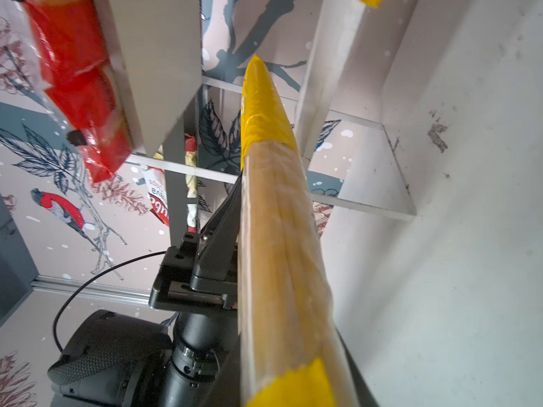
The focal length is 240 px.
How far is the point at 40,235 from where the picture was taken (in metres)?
0.837

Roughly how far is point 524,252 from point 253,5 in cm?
51.1

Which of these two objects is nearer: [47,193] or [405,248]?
[405,248]

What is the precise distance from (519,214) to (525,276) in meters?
0.044

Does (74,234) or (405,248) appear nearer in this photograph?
(405,248)

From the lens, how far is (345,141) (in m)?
0.555

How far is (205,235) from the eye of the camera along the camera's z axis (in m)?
0.198

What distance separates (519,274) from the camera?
16.3cm

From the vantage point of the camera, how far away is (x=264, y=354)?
0.061m

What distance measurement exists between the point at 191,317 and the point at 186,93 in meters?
0.286

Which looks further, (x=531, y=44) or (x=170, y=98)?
(x=170, y=98)

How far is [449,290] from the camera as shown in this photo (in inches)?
8.73

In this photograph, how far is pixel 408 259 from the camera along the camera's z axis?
0.289 m

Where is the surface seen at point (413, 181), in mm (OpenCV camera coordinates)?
(191, -28, 303)

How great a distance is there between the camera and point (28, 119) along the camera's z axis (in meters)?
0.615

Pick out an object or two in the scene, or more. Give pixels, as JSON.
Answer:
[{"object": "held pack", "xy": [282, 247]}]

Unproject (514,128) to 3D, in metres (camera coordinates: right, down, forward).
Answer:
(0.204, -0.059, 0.182)

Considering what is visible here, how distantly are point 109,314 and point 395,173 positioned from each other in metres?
0.381
